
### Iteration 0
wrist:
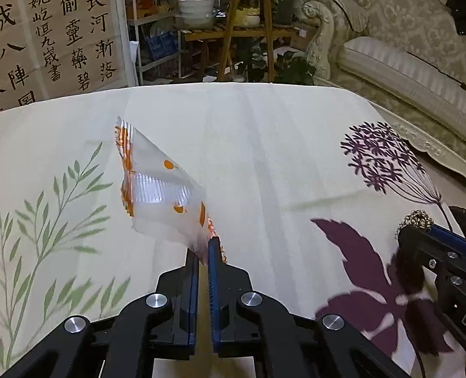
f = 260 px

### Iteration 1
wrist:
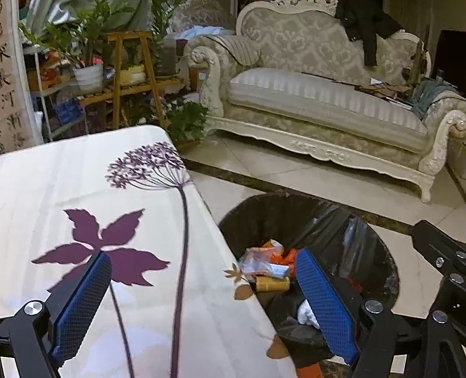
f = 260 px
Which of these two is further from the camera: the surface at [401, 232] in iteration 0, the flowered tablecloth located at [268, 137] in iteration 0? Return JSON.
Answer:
{"estimate": "flowered tablecloth located at [268, 137] in iteration 0"}
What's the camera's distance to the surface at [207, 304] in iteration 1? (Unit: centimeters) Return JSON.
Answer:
{"estimate_cm": 19.2}
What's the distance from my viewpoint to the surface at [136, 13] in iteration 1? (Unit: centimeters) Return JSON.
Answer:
{"estimate_cm": 131.6}
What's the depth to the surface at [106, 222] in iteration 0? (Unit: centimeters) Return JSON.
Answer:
{"estimate_cm": 16.3}
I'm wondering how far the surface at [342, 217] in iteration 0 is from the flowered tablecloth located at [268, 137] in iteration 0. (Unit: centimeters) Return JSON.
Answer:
{"estimate_cm": 10.1}
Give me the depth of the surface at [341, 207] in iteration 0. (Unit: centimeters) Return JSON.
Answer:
{"estimate_cm": 18.8}
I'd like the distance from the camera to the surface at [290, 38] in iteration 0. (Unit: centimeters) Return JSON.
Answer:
{"estimate_cm": 226.7}
